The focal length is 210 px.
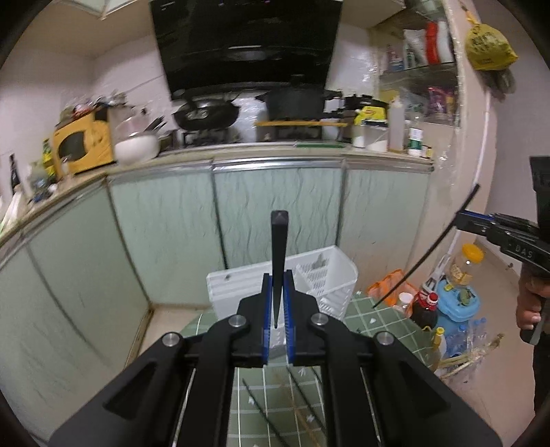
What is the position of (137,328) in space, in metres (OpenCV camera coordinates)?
(-0.650, 0.470, 0.761)

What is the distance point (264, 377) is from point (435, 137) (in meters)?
1.013

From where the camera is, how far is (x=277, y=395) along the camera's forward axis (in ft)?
0.958

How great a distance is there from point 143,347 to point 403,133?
1501mm

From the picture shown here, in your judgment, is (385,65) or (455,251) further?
(385,65)

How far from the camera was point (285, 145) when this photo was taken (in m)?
0.705

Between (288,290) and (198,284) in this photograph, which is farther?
(198,284)

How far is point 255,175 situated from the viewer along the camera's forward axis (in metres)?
0.685

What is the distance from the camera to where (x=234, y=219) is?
0.749m

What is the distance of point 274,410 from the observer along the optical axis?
263 millimetres

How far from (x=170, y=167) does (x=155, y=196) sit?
12.7 cm

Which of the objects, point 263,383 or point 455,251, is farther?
point 455,251

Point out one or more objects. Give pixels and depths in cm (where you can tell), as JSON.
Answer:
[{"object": "black chopstick", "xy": [278, 248]}, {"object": "white utensil holder", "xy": [330, 279], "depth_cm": 40.9}, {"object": "kitchen counter", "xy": [275, 150], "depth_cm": 65.3}, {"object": "blue container", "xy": [457, 303]}]

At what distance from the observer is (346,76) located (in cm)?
99.8

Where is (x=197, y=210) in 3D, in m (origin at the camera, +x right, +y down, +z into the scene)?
(-0.279, -0.066, 0.717)

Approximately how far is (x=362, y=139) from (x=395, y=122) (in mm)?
174

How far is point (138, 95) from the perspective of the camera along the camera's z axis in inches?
36.35

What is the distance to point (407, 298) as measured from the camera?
2.433ft
